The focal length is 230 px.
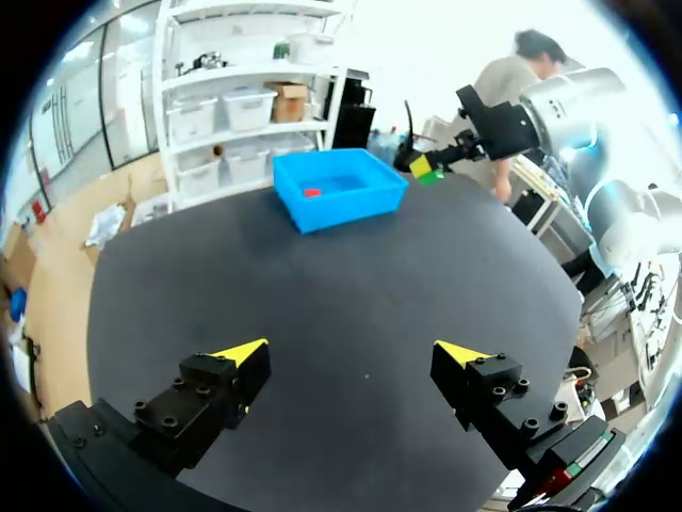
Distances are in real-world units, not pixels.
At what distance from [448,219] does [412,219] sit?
11.2 cm

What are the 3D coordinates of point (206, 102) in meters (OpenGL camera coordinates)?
(-0.771, 0.844, -0.789)

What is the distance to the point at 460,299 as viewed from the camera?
0.349 meters

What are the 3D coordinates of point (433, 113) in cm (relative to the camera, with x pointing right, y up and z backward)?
(104.5, 186.8, -226.7)

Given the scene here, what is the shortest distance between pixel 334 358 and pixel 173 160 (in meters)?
1.567

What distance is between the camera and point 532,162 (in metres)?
1.950

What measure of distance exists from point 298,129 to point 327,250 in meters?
1.271

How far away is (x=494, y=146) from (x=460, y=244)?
27.7 centimetres

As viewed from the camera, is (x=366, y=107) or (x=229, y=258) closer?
(x=229, y=258)

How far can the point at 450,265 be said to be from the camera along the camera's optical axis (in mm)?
400

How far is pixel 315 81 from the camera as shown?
1344 millimetres

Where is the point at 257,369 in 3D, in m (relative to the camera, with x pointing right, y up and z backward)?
(-0.044, -0.051, -0.091)

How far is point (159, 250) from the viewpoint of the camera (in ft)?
0.904

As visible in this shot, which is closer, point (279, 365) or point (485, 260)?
point (279, 365)

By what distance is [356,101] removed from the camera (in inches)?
58.83

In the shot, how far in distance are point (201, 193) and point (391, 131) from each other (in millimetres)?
1909

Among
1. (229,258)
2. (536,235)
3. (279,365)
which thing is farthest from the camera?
(536,235)

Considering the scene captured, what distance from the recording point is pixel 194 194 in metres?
1.198

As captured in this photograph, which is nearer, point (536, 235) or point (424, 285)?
point (424, 285)

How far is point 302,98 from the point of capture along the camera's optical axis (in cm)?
111.1

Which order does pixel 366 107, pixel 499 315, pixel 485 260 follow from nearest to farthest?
pixel 499 315 → pixel 485 260 → pixel 366 107

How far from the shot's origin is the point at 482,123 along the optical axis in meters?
0.201

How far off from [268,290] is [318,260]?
3.57 inches
